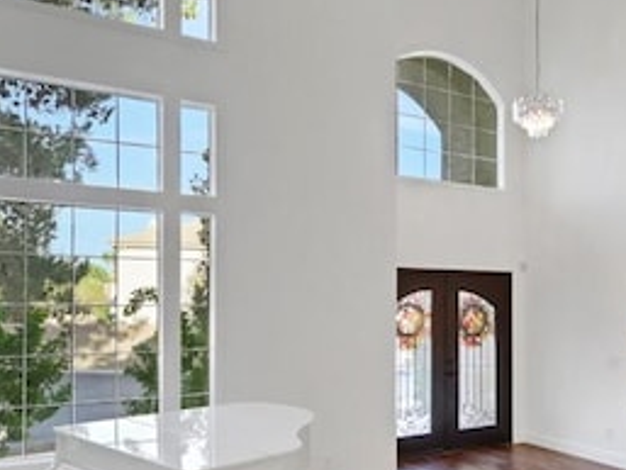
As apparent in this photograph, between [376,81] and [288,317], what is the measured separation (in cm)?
221

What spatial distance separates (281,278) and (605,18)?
4.40m

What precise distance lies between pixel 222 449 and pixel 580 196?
17.2 feet

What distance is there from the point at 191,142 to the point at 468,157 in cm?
360

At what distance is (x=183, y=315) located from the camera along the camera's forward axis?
530cm

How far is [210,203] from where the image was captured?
541 centimetres

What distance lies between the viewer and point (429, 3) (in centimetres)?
756

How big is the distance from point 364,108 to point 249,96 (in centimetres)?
101

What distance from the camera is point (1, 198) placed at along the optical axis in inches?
193

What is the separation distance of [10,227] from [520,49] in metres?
5.80

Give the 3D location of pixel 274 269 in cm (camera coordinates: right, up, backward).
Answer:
(-27, -29, -553)

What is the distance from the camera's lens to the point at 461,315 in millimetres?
7586

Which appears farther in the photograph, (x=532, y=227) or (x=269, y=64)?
(x=532, y=227)

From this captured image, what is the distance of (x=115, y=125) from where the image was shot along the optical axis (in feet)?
17.3

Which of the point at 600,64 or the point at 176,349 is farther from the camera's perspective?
the point at 600,64

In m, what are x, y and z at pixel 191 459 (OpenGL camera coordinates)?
(-0.52, -1.00, -3.07)

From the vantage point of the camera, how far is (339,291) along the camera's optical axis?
5748 millimetres

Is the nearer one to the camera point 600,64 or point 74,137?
point 74,137

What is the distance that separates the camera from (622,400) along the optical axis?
20.8 ft

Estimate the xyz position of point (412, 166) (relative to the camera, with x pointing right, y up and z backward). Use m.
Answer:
(1.14, 0.73, -7.47)

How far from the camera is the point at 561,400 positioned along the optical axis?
7123mm
